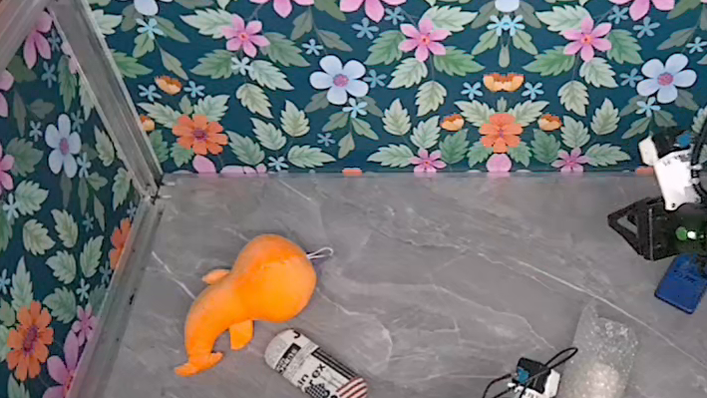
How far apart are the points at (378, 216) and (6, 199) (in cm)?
50.7
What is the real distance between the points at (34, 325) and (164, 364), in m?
0.169
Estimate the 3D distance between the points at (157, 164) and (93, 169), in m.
0.143
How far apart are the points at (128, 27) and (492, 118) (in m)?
0.552
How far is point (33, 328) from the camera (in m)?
0.963
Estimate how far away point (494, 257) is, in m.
1.125
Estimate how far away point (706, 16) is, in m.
1.042
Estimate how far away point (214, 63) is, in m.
1.094
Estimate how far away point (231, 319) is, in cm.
101.2
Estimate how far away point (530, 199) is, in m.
1.215
